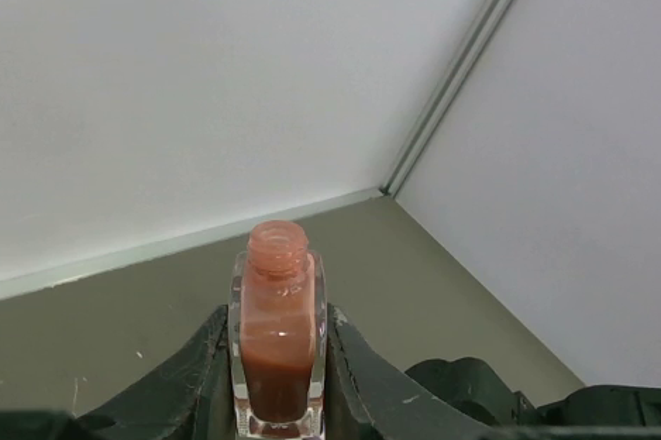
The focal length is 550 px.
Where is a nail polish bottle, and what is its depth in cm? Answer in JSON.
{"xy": [276, 309], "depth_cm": 11.3}
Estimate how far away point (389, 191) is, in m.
1.00
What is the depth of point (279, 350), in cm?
11.0
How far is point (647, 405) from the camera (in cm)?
31.1
